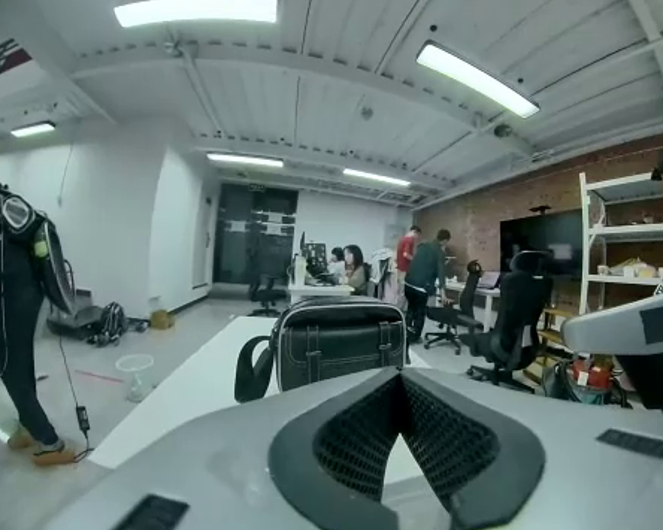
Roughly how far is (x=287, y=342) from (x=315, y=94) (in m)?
2.795

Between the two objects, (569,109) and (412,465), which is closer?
(412,465)

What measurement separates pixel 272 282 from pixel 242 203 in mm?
2241

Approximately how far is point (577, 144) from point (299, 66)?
3.197 metres

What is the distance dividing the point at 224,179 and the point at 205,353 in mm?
4956

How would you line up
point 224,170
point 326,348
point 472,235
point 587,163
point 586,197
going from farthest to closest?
1. point 224,170
2. point 472,235
3. point 587,163
4. point 586,197
5. point 326,348

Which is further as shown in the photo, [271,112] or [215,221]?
[215,221]

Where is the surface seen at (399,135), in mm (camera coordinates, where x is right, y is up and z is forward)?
(882, 1862, 2814)

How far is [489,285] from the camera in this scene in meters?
2.591

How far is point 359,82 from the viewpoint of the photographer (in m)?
1.743

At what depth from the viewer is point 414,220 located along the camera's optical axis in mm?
5138

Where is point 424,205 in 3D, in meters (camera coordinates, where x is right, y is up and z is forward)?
(2.054, 1.368, 4.652)

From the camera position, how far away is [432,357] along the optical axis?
2.177m

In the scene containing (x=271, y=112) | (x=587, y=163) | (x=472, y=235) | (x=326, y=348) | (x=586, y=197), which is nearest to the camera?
(x=326, y=348)

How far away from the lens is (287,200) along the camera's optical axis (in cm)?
486.1

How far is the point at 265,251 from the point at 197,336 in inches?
97.86

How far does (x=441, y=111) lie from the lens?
187.0 centimetres

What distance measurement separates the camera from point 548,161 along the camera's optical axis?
72.49 inches

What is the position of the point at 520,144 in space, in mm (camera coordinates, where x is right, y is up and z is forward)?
(2368, 1630, 2029)

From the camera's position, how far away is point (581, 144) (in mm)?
1370

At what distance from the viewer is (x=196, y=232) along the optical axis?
407.6 cm

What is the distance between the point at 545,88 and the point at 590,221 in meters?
1.534

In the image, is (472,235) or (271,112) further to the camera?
(472,235)
